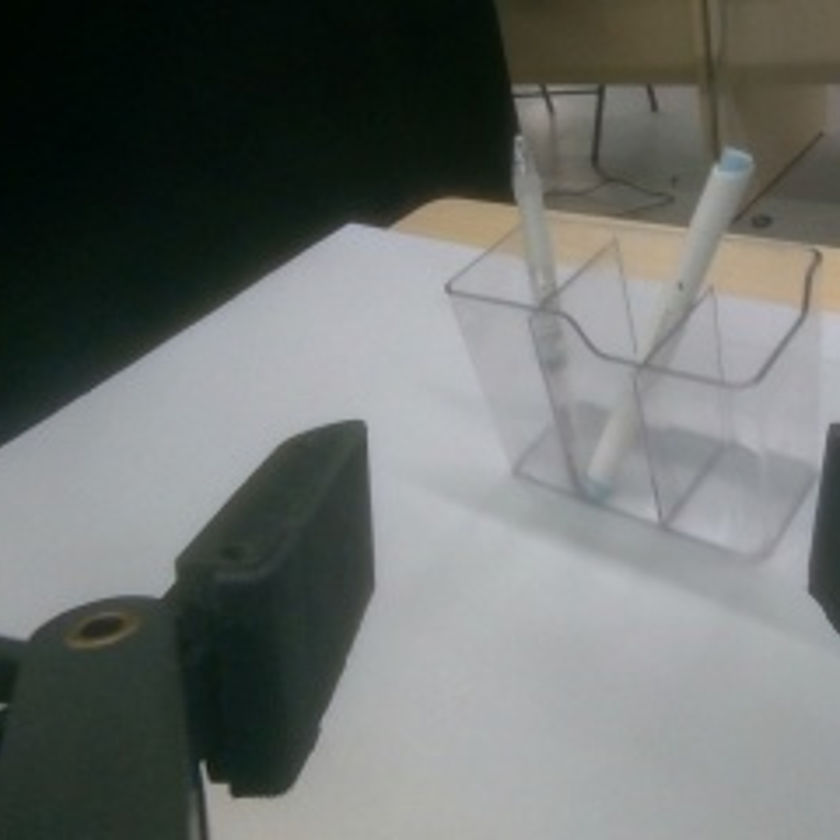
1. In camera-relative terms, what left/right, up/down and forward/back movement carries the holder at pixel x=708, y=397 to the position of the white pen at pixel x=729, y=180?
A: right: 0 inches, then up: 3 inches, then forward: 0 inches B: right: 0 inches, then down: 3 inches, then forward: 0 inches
A
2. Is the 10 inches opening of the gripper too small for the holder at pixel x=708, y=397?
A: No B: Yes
A
